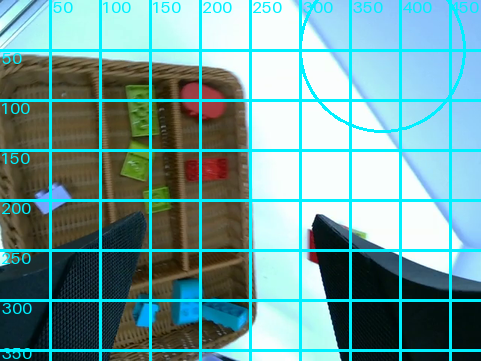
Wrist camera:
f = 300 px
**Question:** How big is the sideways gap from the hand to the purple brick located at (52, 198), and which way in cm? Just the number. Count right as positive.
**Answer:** -20.7

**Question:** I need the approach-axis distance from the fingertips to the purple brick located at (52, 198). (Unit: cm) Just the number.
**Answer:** 11.2

